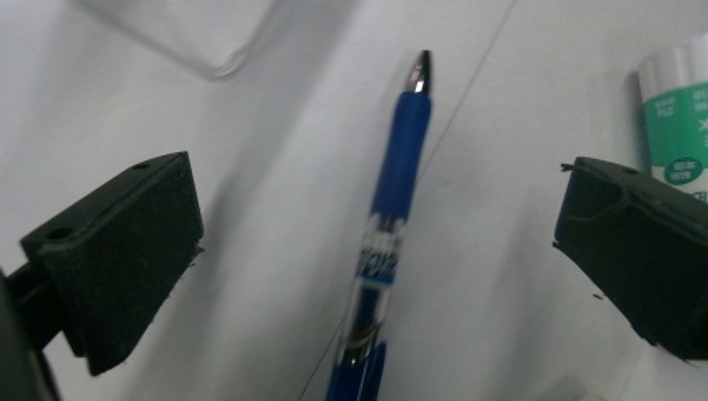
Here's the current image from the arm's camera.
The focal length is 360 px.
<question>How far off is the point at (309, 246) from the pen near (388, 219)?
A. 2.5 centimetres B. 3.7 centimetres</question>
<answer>A.</answer>
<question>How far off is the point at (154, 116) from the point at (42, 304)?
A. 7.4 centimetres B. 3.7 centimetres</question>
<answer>A.</answer>
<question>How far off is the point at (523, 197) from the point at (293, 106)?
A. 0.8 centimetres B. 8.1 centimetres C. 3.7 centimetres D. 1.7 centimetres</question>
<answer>B.</answer>
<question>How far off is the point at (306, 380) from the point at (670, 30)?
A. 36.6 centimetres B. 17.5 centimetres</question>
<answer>B.</answer>
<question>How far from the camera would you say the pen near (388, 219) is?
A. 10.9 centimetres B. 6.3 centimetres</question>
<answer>A.</answer>
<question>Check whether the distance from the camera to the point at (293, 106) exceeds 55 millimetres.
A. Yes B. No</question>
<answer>A.</answer>
